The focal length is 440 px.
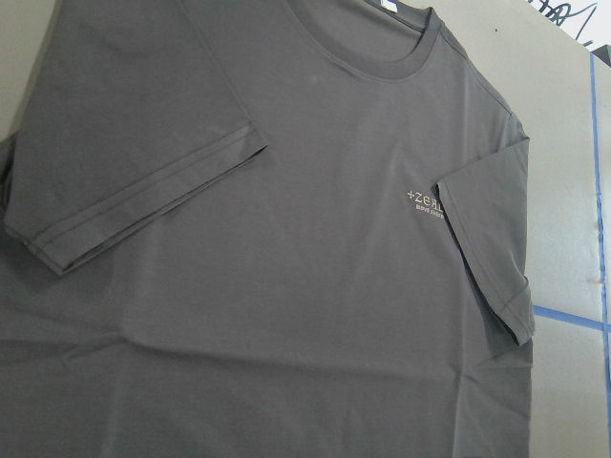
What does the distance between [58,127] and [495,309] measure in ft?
1.28

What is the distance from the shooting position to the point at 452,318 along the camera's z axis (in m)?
0.41

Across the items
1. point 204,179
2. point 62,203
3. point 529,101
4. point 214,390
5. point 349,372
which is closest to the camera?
point 62,203

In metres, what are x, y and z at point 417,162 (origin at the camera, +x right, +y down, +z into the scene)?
(0.105, -0.065, 0.419)

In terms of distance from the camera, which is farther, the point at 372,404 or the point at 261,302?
the point at 372,404

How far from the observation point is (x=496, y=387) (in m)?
0.42

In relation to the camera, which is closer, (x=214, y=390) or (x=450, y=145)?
(x=214, y=390)

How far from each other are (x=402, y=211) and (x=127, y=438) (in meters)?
0.27

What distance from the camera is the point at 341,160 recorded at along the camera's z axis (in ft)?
1.22

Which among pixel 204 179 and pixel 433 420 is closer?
pixel 204 179

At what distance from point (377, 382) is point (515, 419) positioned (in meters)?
0.18

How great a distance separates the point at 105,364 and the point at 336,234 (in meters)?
0.19

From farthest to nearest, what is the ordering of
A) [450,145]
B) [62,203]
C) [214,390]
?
[450,145] > [214,390] > [62,203]

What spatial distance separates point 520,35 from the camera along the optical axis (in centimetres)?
56.0

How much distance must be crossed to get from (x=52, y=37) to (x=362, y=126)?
23.9 centimetres

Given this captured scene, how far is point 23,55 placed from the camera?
26.1 cm

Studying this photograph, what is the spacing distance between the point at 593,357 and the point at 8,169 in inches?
23.71

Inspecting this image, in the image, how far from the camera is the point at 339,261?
13.88 inches

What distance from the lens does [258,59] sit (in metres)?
0.35

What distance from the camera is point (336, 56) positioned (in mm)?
390

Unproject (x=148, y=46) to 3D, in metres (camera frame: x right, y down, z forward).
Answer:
(-0.107, -0.126, 0.302)

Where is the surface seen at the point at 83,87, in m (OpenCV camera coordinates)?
(-0.138, -0.090, 0.276)

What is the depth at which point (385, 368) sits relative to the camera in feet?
1.17
